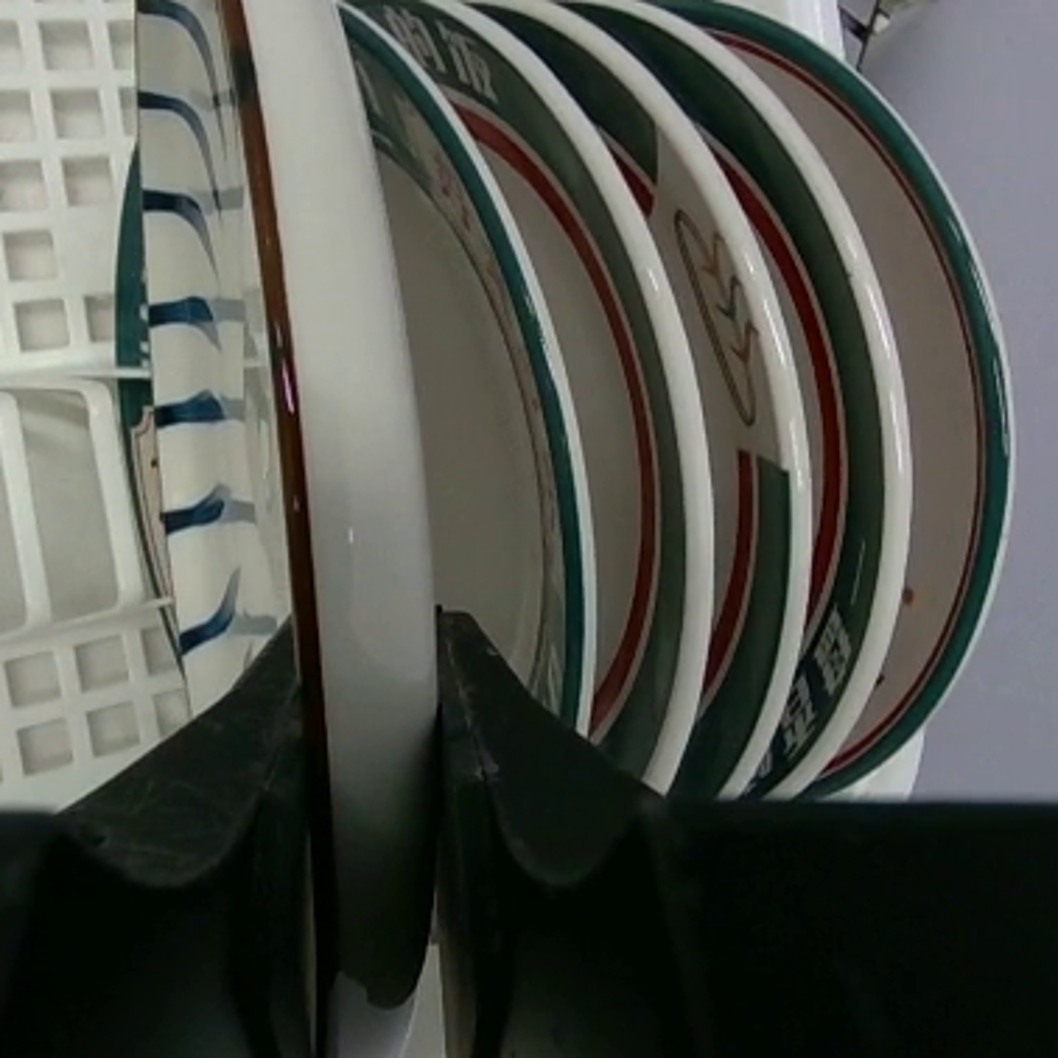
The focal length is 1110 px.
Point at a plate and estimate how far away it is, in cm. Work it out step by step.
Location: (586, 233)
Edge pixels: (464, 7), (695, 703)
Span in pixels = sqrt((695 - 464)**2 + (703 - 7)**2) = 733 px
Physical span ~ 12.6 cm
Depth = focal length * physical span / span in pixels = 1110 * 12.6 / 733 = 19.1 cm
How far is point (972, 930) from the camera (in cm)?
3.1
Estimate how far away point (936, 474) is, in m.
0.199
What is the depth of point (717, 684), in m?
0.187
